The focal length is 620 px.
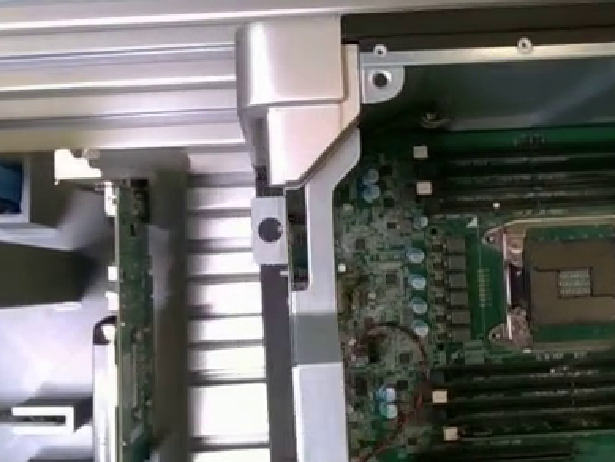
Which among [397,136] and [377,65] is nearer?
[377,65]

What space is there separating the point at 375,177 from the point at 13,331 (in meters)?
0.23

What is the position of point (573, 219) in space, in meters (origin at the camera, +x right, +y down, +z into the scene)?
(0.154, -0.007, 0.366)

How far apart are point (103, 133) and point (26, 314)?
119mm

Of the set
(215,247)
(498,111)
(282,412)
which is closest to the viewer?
(498,111)

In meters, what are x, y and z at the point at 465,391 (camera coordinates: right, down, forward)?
(0.089, 0.091, 0.352)

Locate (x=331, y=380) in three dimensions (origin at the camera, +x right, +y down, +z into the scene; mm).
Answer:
(8, 50, 205)

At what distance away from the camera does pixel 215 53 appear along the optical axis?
0.39 m

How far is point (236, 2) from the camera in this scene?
391 mm

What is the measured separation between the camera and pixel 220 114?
0.38 meters

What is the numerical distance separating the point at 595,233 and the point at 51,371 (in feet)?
1.08

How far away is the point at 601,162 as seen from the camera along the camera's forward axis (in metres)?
0.37

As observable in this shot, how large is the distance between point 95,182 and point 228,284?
0.13 metres

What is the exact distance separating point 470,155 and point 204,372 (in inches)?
7.97

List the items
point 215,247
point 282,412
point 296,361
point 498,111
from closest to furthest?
point 296,361, point 498,111, point 282,412, point 215,247

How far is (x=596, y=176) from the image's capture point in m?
0.37

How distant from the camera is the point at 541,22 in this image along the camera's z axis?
8.58 inches

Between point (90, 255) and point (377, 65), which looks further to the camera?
point (90, 255)

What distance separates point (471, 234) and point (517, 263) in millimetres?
31

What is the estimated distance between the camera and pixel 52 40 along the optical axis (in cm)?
38.5

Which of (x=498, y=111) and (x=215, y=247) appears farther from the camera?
(x=215, y=247)

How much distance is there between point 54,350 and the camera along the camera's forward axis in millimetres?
364

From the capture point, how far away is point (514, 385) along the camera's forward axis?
0.35 meters
